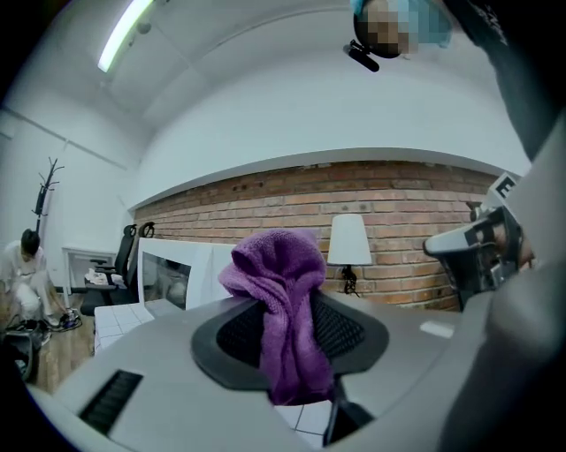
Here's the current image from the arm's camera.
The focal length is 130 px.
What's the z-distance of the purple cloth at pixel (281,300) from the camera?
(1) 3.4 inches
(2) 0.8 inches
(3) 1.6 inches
(1)
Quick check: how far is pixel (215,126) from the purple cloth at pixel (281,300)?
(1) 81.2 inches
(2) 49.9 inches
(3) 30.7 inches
(2)
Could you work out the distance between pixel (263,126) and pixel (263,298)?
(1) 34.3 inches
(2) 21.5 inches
(1)
